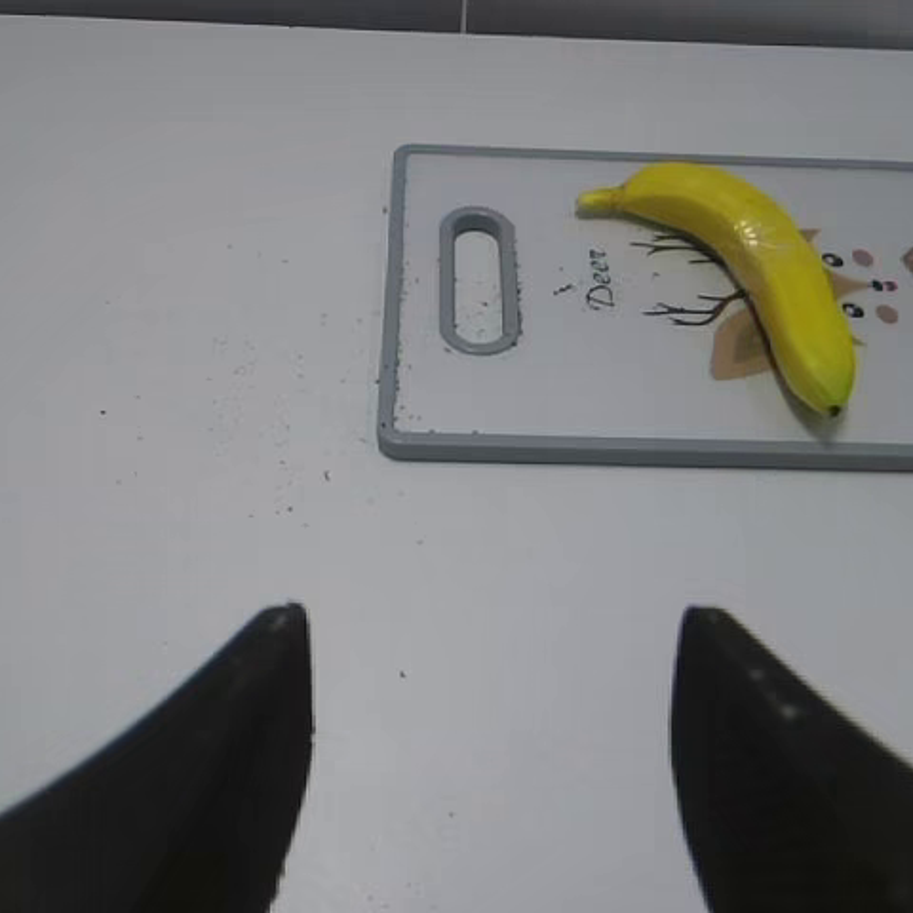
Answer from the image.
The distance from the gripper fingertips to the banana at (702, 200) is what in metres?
0.411 metres from the fingertips.
